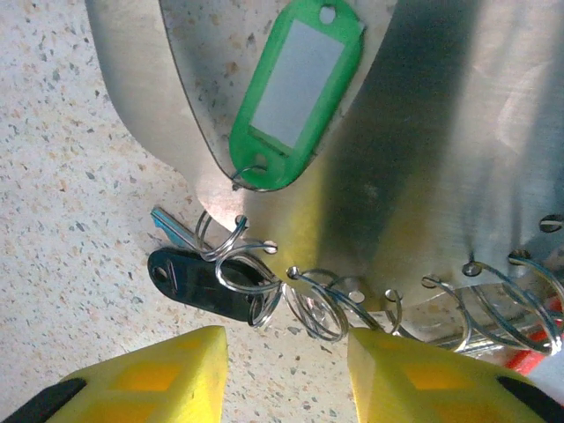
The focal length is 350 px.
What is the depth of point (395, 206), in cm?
8.4
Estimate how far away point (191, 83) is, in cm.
9.7
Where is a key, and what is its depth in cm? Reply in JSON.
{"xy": [172, 227], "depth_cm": 11.9}
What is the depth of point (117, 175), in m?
0.122
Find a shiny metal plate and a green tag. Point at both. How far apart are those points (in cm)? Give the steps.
Shiny metal plate: pixel (423, 176), depth ≈ 7.9 cm
Green tag: pixel (295, 92), depth ≈ 8.4 cm
Gap across the image ≈ 3.6 cm
Depth gap = 8.4 - 7.9 = 0.5 cm
Straight-line distance = √(gap across the image² + depth gap²) = √(3.6² + 0.5²) = 3.6 cm
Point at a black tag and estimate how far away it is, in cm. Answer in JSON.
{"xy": [203, 282], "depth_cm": 11.8}
